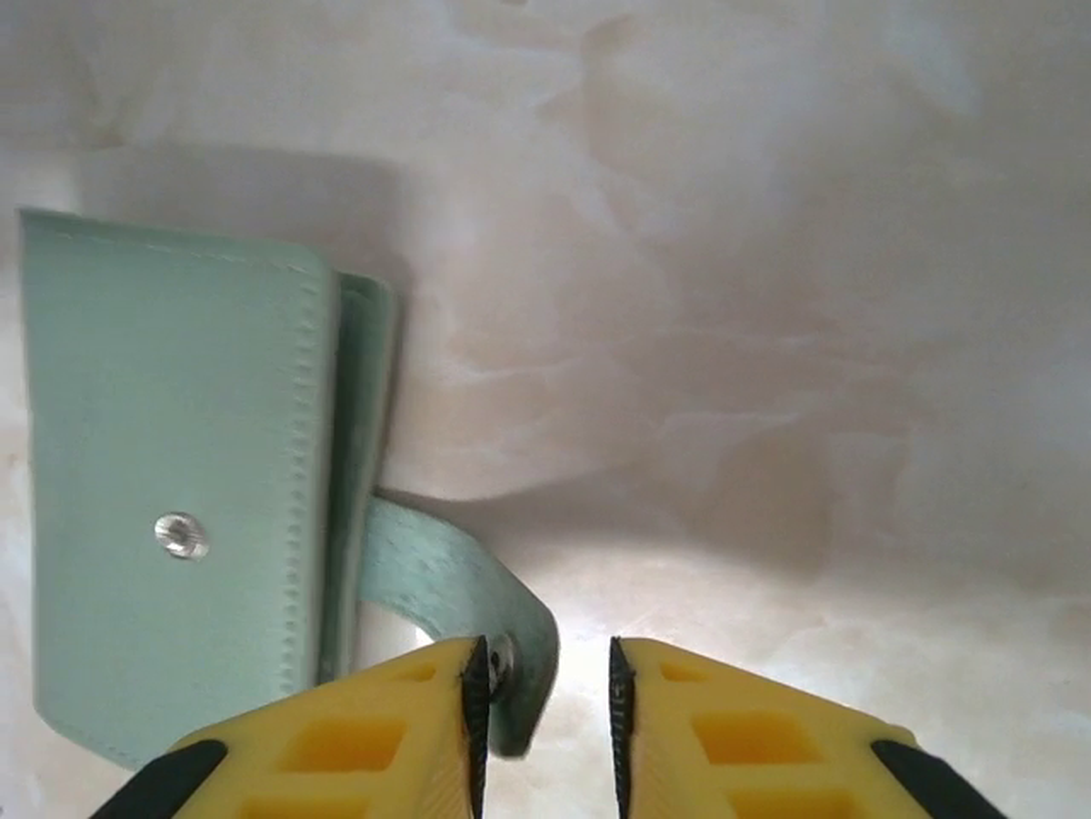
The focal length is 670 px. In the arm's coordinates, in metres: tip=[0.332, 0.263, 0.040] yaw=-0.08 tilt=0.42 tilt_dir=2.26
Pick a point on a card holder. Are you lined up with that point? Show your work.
Card holder: pixel (210, 371)
Spot straight below the gripper: (597, 588)
Gap right in the image ≈ -0.057 m
Gap up in the image ≈ 0.041 m
Image right, in the arm's axes = (cos(yaw), sin(yaw)) = (cos(-0.08), sin(-0.08)) = (0.997, -0.080)
Image up, in the arm's axes = (-sin(yaw), cos(yaw)) = (0.080, 0.997)
Move = gap right · image right + gap up · image up = -0.057 · (0.997, -0.080) + 0.041 · (0.080, 0.997) = (-0.054, 0.045) m
New position = tip + move = (0.332, 0.263) + (-0.054, 0.045) = (0.278, 0.308) m
Distance to move = √((-0.054)² + 0.045²) = 0.070 m
Lined up (within 0.02 m)? 0.070 ≥ 0.02, so no
